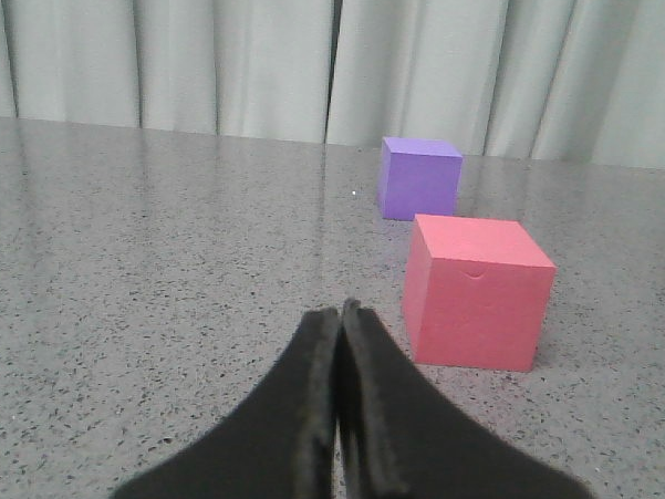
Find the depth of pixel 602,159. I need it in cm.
around 73.8 centimetres
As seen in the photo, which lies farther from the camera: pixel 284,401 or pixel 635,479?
pixel 635,479
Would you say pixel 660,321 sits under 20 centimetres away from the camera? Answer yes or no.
no
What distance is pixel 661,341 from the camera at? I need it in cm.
around 31.8 centimetres
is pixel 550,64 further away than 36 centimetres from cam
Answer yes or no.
yes
